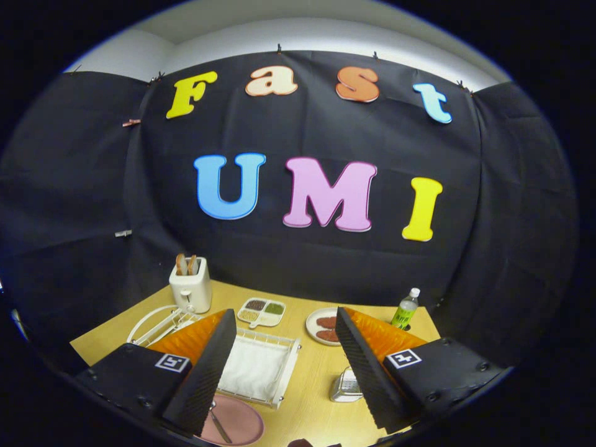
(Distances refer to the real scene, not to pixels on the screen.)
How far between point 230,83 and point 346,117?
1.907 ft

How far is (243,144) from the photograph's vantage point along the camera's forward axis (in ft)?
2.50

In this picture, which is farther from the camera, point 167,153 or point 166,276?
point 166,276

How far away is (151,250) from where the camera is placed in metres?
0.85

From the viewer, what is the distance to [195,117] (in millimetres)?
753

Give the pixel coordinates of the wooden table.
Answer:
(312, 397)

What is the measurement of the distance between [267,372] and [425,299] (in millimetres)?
833

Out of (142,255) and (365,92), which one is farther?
(142,255)

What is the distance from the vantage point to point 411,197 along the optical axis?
745 mm

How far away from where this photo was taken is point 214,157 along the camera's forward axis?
30.11 inches

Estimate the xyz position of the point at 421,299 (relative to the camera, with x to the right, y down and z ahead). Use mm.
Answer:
(617, 418, 802)

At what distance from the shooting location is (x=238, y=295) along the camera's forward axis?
73.8 centimetres

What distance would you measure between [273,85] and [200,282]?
968mm

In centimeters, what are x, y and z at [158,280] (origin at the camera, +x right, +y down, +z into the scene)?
(-78.3, 36.4, 90.4)

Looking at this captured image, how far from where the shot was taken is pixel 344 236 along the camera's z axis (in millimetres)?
787

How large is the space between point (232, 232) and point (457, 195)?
103.8cm

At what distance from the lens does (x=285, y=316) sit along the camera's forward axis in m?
0.62

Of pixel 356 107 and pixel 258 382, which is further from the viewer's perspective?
pixel 356 107
